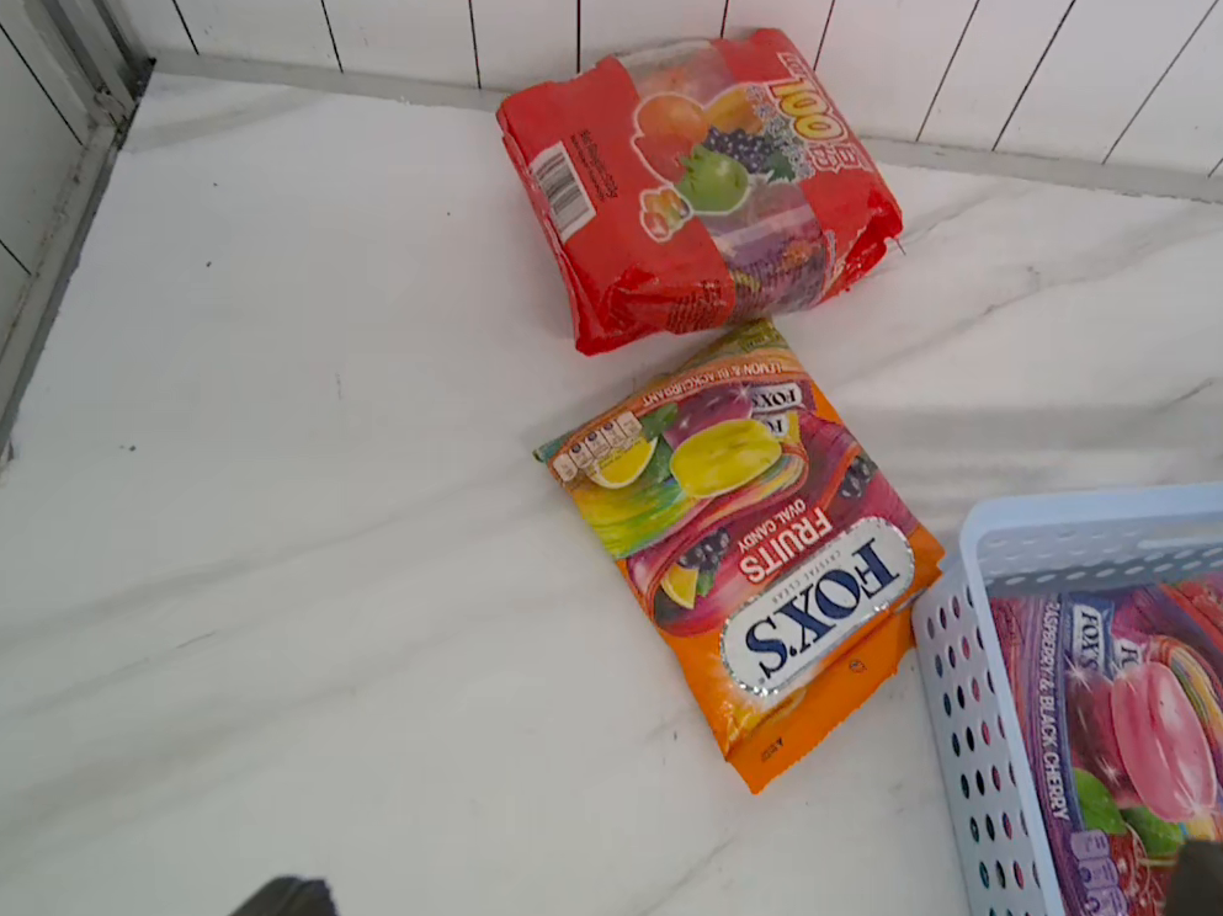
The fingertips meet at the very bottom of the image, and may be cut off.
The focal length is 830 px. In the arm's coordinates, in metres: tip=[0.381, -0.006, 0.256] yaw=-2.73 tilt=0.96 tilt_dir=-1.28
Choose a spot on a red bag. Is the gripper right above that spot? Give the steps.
Red bag: at (708, 192)
Where the gripper would land: (584, 900)
Gap right in the picture ≈ 0.037 m
Gap up in the picture ≈ 0.267 m
Picture right, in the arm's axes = (cos(yaw), sin(yaw)) = (cos(-2.73), sin(-2.73)) = (-0.916, -0.400)
Picture up, in the arm's axes = (-sin(yaw), cos(yaw)) = (0.400, -0.916)
Move = gap right × picture right + gap up × picture up = 0.037 × (-0.916, -0.400) + 0.267 × (0.400, -0.916) = (0.073, -0.259) m
Target = tip + move = (0.381, -0.006) + (0.073, -0.259) = (0.454, -0.265) m
Length of the move = √(0.073² + (-0.259)²) = 0.269 m
Lined up (within 0.02 m)? 0.269 ≥ 0.02, so no
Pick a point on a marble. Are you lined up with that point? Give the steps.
Marble: at (290, 649)
Where the gripper would land: (584, 900)
Gap right in the picture ≈ -0.119 m
Gap up in the picture ≈ 0.082 m
Picture right, in the arm's axes = (cos(yaw), sin(yaw)) = (cos(-2.73), sin(-2.73)) = (-0.916, -0.400)
Picture up, in the arm's axes = (-sin(yaw), cos(yaw)) = (0.400, -0.916)
Move = gap right × picture right + gap up × picture up = -0.119 × (-0.916, -0.400) + 0.082 × (0.400, -0.916) = (0.142, -0.028) m
Target = tip + move = (0.381, -0.006) + (0.142, -0.028) = (0.523, -0.034) m
Length of the move = √(0.142² + (-0.028)²) = 0.145 m
Lined up (within 0.02 m)? 0.145 ≥ 0.02, so no
